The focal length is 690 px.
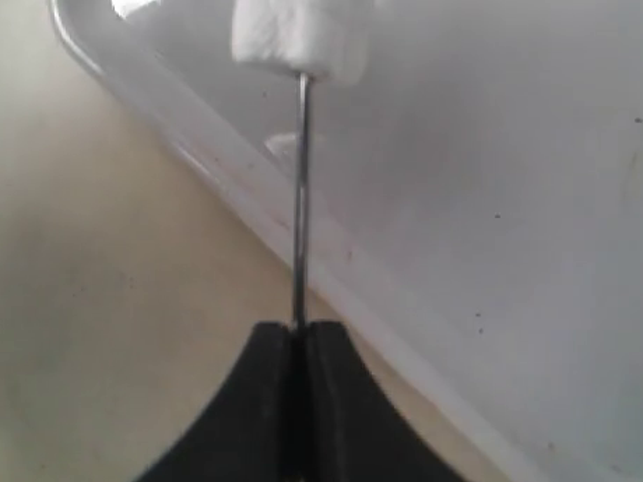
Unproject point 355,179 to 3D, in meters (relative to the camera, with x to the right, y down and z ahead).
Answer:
(0.010, -0.018, 0.201)

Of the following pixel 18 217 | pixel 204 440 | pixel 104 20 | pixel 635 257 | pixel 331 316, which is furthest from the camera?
pixel 18 217

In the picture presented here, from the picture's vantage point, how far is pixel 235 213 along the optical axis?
0.218 m

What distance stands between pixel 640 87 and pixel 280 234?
106 mm

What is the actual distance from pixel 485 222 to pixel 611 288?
3.5cm

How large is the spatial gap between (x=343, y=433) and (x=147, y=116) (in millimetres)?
168

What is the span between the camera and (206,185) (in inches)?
8.72

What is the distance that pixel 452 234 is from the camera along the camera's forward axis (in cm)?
19.1

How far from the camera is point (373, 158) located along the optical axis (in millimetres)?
199

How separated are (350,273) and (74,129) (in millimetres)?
116

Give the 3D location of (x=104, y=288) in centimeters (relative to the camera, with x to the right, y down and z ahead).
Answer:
(-7.5, 1.6, 23.9)

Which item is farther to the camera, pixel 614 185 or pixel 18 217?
pixel 18 217

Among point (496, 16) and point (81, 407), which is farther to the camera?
point (81, 407)

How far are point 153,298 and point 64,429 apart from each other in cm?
6.0

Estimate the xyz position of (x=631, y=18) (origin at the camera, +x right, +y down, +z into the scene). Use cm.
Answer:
(7.9, -5.7, 17.6)

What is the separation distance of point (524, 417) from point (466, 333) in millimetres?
25

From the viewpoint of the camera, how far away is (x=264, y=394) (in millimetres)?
92

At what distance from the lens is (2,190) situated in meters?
0.257

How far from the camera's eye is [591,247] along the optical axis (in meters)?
0.180

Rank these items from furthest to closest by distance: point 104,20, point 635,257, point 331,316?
point 104,20, point 331,316, point 635,257

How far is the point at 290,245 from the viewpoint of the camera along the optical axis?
208 mm

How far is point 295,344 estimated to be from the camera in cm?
10.8

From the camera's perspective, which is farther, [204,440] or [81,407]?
[81,407]
